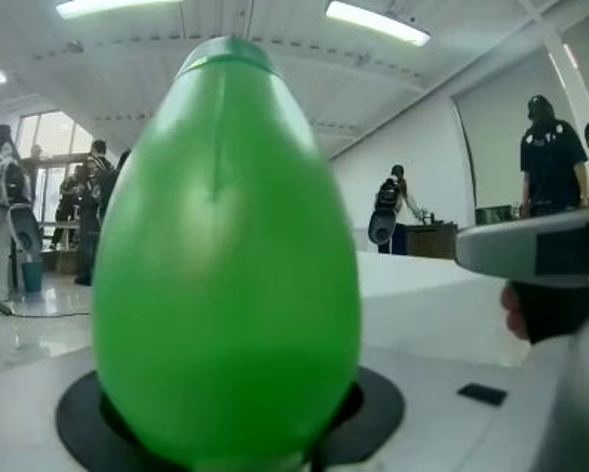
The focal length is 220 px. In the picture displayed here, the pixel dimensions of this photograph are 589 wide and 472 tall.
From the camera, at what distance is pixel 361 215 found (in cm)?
512.8

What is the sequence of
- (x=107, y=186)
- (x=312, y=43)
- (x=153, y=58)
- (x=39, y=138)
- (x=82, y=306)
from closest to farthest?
(x=107, y=186) < (x=82, y=306) < (x=153, y=58) < (x=312, y=43) < (x=39, y=138)

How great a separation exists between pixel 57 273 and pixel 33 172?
5.689 feet

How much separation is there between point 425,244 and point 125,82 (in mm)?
4876

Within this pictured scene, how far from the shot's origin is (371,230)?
9.651ft

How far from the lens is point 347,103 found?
12.181 feet

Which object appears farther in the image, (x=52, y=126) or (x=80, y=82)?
(x=52, y=126)

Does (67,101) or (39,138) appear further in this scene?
(39,138)

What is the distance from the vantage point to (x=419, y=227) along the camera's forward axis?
3.094 meters

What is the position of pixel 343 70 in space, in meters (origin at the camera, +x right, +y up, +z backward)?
(0.754, 2.106, -2.570)

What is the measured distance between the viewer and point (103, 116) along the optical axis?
2.857 meters

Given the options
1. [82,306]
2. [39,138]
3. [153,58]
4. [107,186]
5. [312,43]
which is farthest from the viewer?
[39,138]

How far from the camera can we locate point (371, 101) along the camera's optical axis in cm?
367.2

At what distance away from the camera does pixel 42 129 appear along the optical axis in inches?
140.19

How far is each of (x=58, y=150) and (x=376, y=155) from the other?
28.099 feet

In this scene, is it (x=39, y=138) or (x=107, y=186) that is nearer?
(x=107, y=186)

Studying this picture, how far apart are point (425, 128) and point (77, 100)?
19.185ft

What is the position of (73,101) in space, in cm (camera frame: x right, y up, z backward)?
(-343.7, 220.4, -208.5)

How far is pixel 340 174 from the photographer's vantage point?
572.7cm

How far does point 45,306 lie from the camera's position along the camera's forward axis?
3.558 ft

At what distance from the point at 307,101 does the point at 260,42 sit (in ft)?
5.237

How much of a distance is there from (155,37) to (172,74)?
0.724 meters

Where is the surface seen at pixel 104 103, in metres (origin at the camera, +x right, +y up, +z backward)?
(-3.115, 2.306, -2.520)
